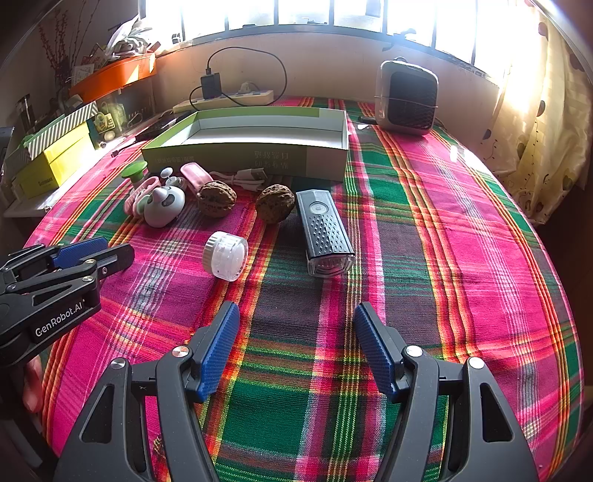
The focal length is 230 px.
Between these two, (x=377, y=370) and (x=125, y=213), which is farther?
(x=125, y=213)

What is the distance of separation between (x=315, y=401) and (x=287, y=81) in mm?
651

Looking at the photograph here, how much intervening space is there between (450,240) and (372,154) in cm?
15.4

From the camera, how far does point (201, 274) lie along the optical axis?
14.1 cm

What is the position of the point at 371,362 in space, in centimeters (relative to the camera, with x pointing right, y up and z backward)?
(3.3, -4.8, -8.5)

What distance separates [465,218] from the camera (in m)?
0.183

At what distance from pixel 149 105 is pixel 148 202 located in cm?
58.9

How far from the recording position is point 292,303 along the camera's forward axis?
128 millimetres

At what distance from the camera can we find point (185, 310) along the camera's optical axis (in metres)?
0.124

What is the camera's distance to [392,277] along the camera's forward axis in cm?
13.9

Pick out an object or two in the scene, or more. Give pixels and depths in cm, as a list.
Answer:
- small heater (406,98): 28.0 cm

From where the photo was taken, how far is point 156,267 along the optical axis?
144 mm

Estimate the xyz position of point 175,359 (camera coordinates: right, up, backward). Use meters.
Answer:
(-0.043, -0.039, -0.066)

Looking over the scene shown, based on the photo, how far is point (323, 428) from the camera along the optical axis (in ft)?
0.268

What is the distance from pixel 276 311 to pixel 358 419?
0.075 m

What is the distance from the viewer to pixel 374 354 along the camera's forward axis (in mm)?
82

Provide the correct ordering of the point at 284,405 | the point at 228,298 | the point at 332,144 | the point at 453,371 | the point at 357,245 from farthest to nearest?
the point at 332,144
the point at 357,245
the point at 228,298
the point at 284,405
the point at 453,371

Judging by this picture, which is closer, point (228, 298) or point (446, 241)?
point (228, 298)
